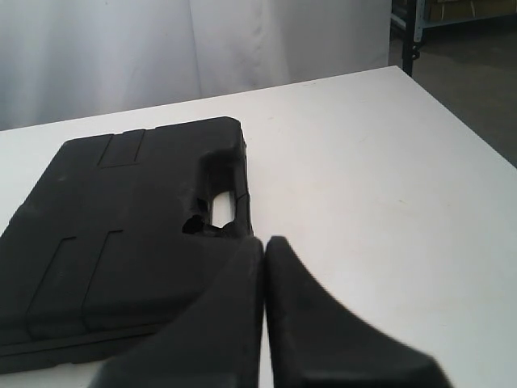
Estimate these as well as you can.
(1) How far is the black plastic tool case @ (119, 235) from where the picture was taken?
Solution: The black plastic tool case @ (119, 235) is at a depth of 12.5 in.
